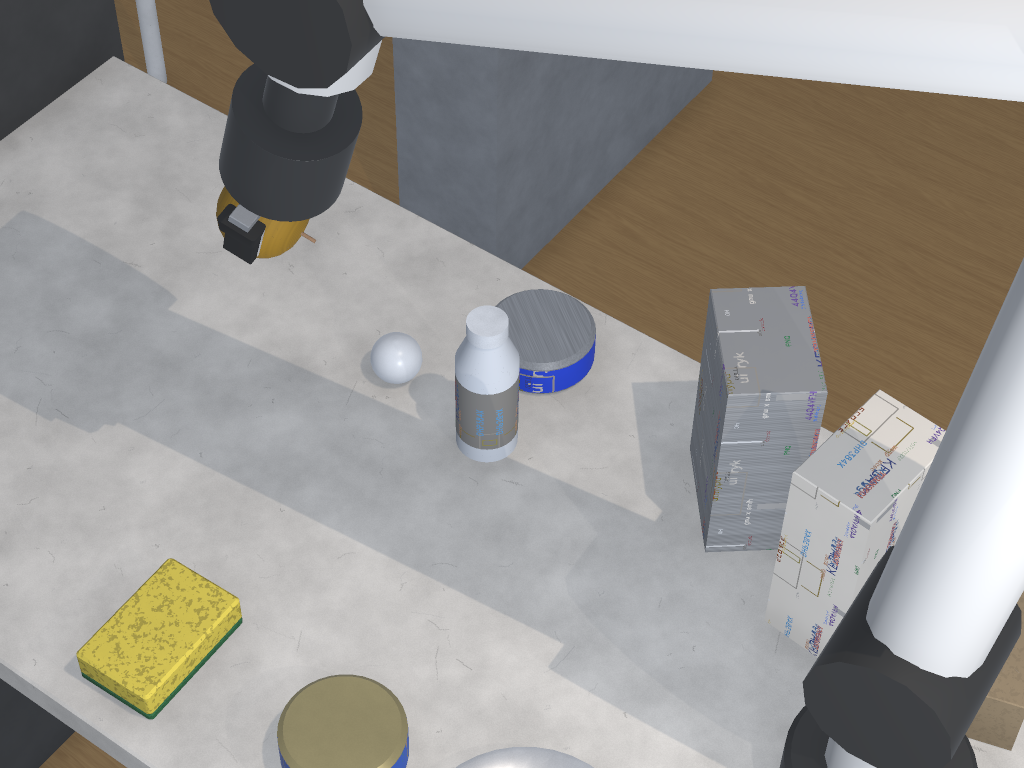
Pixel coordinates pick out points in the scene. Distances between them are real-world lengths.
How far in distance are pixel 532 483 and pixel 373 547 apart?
0.424 feet

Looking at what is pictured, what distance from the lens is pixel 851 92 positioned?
3.034 metres

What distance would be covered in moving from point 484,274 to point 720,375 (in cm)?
33.4

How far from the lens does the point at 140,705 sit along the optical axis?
131.1cm

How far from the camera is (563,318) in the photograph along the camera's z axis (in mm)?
1517

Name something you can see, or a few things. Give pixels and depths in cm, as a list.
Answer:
- bottle [487, 387]: 140.4 cm
- sponge [160, 638]: 132.9 cm

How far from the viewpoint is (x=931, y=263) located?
279.5cm

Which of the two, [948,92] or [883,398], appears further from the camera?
[883,398]

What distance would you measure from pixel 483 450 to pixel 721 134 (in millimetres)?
1604

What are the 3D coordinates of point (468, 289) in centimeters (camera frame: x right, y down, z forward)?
(-3.5, -7.6, 158.4)

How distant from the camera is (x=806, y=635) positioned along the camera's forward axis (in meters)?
1.351

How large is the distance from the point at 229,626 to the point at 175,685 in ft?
0.187

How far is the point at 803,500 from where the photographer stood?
1.262 meters

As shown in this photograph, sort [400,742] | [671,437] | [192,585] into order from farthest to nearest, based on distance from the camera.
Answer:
[671,437] > [192,585] > [400,742]

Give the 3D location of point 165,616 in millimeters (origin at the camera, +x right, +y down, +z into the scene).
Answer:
(-236, 158, 1340)

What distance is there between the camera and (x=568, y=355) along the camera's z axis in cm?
149.2

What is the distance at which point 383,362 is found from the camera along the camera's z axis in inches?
58.69

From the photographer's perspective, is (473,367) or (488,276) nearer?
(473,367)
